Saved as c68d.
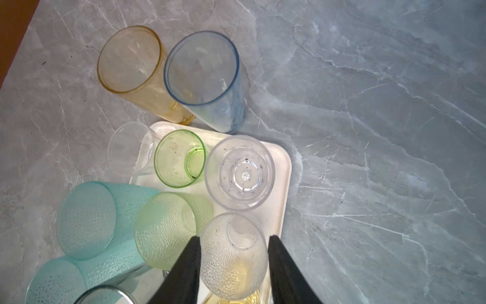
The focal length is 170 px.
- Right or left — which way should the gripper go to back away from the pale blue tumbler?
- Right
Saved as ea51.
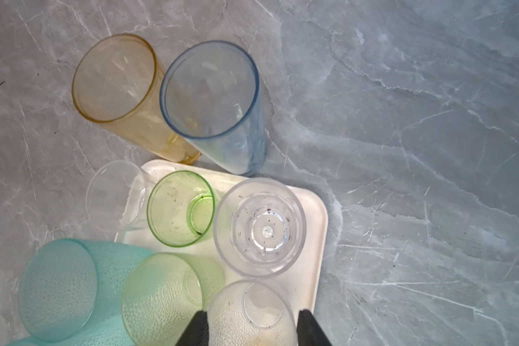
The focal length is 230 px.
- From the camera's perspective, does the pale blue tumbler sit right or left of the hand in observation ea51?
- Left
